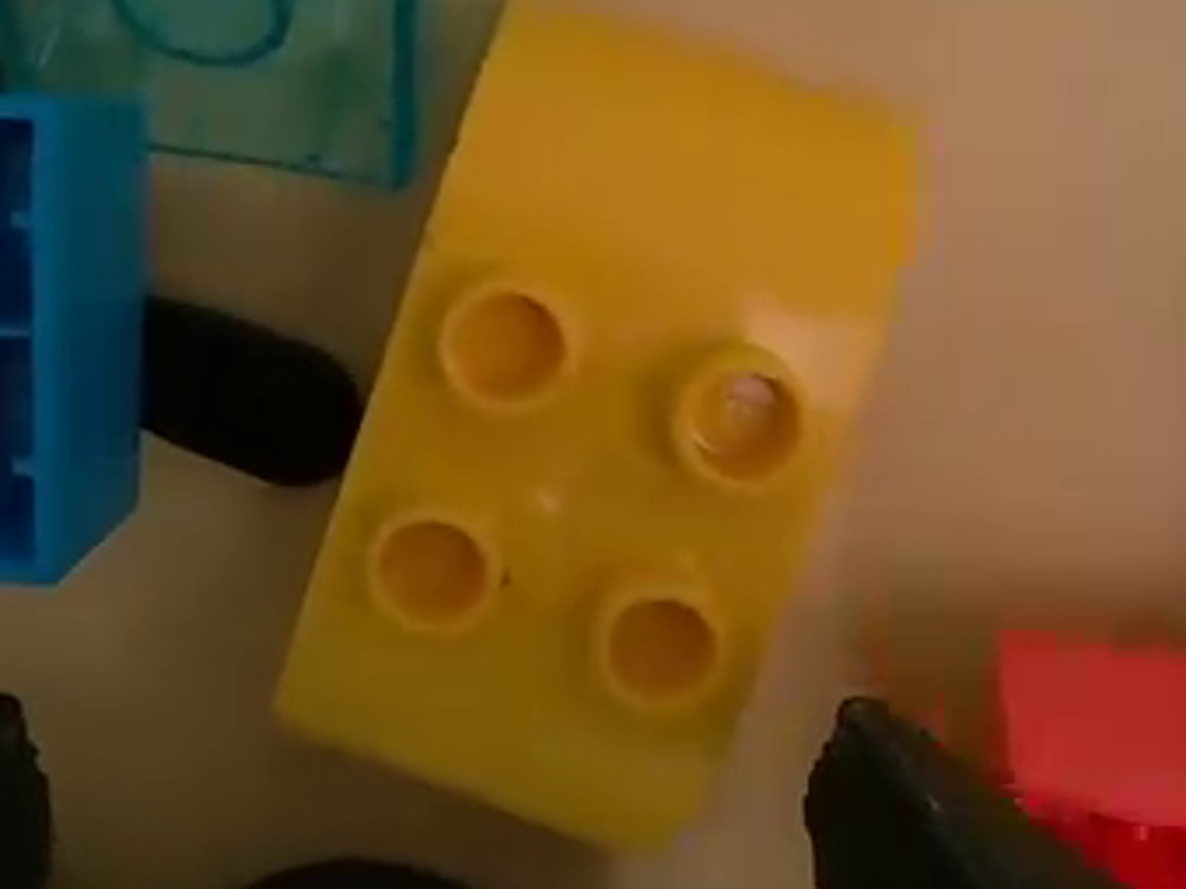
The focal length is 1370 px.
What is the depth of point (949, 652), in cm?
11.3
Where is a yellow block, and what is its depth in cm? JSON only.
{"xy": [638, 334], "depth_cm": 9.3}
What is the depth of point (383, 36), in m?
0.097
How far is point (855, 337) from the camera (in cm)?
9.2
